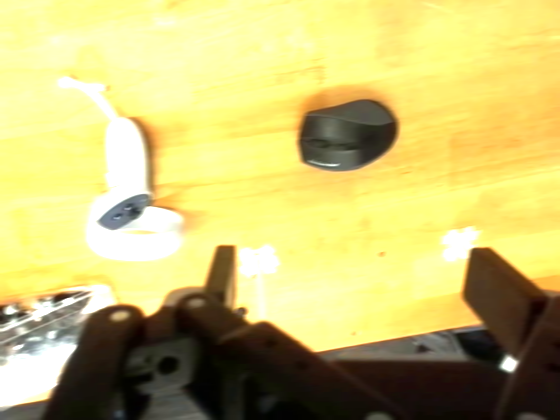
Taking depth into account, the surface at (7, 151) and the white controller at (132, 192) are 14 cm apart.
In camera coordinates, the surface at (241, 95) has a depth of 42 cm.
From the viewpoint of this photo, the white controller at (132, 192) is 42 cm away.
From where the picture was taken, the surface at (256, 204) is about 49 cm away.
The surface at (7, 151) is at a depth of 42 cm.
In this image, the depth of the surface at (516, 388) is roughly 8 cm.
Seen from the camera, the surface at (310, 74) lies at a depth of 42 cm.
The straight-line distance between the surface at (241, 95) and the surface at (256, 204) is 12 cm.
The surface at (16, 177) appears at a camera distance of 44 cm.
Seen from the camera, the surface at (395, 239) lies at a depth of 53 cm.
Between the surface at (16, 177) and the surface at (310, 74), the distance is 32 cm.
